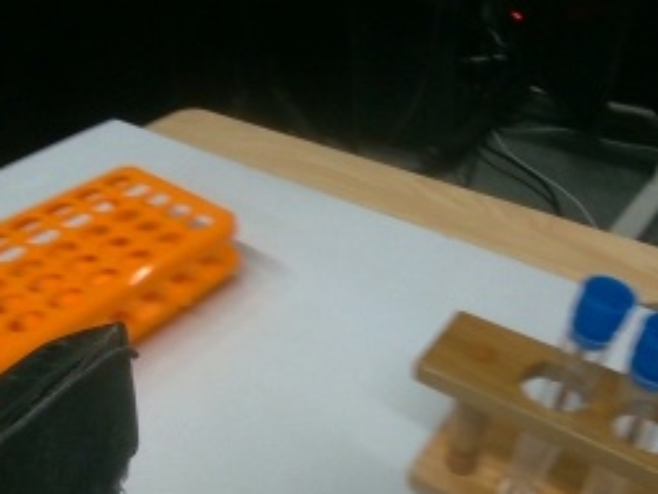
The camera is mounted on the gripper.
Horizontal move in the image needed to bring the orange rack at 110,254 to the blue cap at 607,299: right.
toward the orange rack at 110,254, the camera-relative depth direction for the blue cap at 607,299: farther
